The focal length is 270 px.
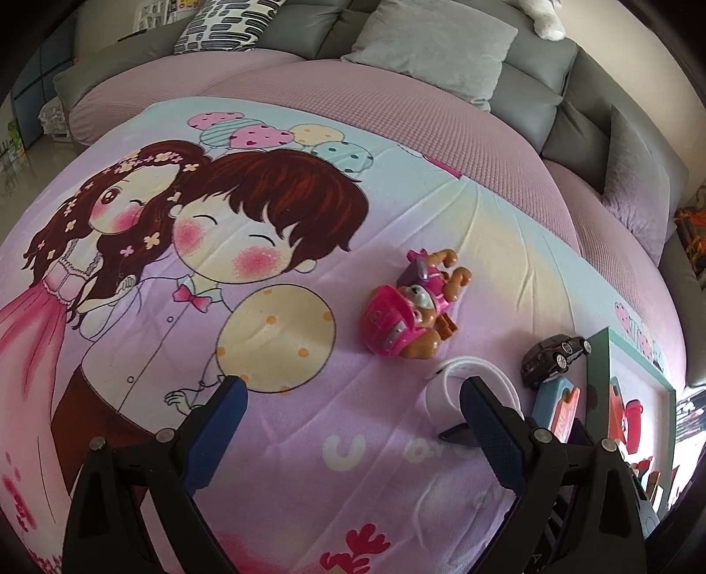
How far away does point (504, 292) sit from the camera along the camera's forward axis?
7.50 inches

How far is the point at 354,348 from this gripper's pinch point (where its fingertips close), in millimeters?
20

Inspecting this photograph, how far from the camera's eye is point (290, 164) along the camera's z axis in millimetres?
203

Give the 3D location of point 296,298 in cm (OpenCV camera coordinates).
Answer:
(-3.2, -0.3, 15.3)

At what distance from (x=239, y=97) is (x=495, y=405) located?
1.544 ft

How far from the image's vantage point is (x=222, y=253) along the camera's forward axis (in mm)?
154

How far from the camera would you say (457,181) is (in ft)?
0.851

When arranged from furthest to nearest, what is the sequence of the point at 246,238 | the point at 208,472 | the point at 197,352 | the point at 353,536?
the point at 246,238
the point at 197,352
the point at 353,536
the point at 208,472

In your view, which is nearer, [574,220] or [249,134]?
[249,134]

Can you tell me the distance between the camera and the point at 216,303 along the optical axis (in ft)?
0.464

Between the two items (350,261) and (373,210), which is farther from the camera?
(373,210)

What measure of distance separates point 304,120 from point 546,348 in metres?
0.326

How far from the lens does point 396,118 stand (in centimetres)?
32.6

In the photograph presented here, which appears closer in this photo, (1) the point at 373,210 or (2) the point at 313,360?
(2) the point at 313,360

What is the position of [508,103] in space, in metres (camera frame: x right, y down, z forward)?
(0.452, -0.580, 0.524)

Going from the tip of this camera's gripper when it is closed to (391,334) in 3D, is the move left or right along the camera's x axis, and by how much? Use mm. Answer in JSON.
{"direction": "right", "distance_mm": 19}

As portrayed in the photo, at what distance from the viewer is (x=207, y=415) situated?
78 mm

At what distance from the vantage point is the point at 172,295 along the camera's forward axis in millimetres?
137

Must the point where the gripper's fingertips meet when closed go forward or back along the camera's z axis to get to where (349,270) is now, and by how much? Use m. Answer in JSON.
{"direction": "forward", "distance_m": 0.037}

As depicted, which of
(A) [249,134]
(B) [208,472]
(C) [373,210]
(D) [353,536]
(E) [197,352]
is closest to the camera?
(B) [208,472]

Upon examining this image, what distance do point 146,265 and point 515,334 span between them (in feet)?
0.860

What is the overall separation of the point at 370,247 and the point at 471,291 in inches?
3.13

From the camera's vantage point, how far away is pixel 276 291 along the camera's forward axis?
15.2 cm

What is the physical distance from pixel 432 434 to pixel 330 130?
0.974 ft

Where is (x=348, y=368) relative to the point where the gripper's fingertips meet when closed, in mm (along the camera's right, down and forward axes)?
(-2, -1, 11)

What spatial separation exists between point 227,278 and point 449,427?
0.491 feet

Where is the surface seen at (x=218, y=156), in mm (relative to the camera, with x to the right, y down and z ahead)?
(-118, -130, 192)
